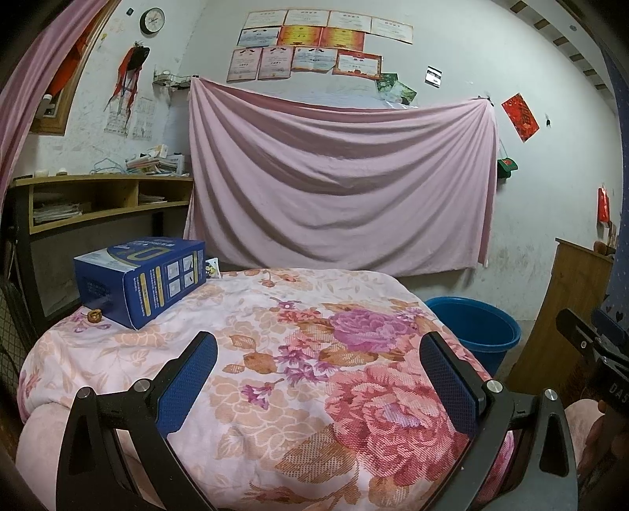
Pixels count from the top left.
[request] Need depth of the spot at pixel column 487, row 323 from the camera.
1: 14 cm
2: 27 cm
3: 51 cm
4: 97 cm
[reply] 3: 51 cm
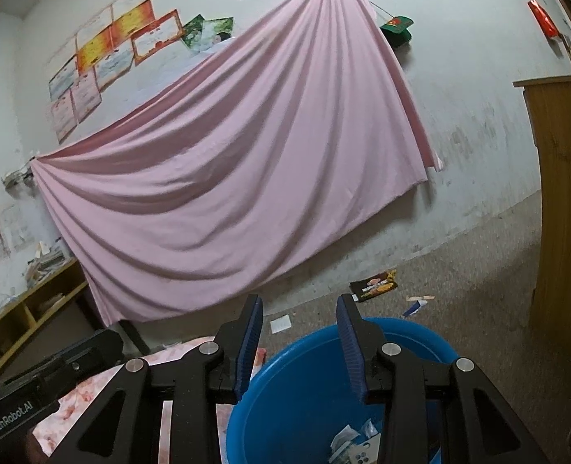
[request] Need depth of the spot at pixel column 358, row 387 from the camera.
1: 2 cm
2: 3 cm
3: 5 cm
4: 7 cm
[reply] 4: 7 cm
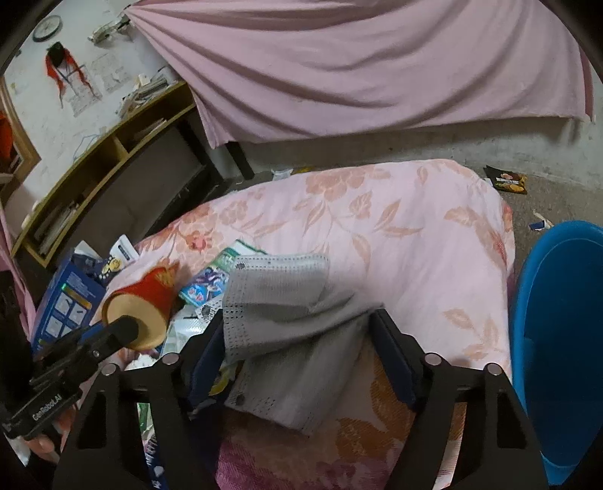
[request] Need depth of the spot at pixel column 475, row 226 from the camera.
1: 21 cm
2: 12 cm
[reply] 2: 12 cm
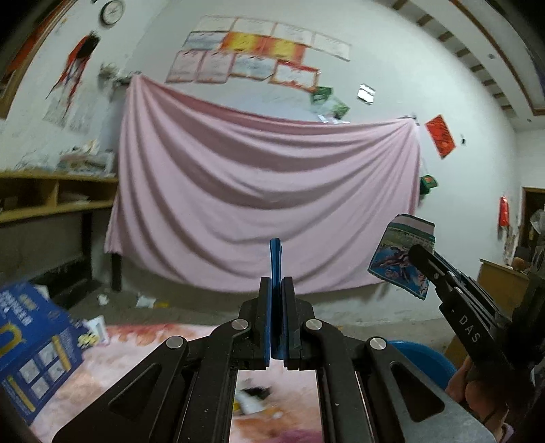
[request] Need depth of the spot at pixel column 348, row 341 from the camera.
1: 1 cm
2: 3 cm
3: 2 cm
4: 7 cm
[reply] 4: 7 cm
